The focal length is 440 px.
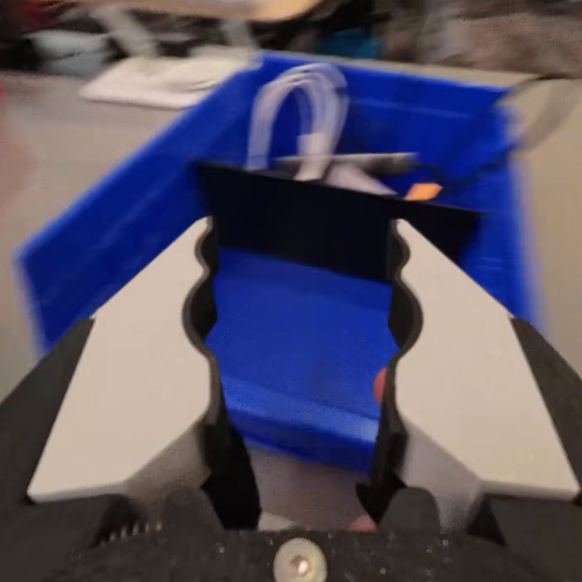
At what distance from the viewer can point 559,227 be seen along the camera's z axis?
1.229 ft

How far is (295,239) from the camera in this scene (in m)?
0.316

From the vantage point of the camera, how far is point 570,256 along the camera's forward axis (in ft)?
1.145

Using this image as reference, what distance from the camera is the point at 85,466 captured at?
6.7cm

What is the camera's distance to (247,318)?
29.8cm

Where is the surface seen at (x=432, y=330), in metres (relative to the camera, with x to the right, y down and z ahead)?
(0.029, 0.008, 0.088)

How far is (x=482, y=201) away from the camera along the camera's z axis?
0.926 feet

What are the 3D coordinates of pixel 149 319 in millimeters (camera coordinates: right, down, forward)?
(-29, 5, 93)

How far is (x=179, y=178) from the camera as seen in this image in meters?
0.290

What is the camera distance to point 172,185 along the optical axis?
11.17 inches

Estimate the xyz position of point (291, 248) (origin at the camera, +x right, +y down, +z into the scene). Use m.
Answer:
(0.001, -0.033, 0.325)

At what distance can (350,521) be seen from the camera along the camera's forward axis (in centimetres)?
21.4
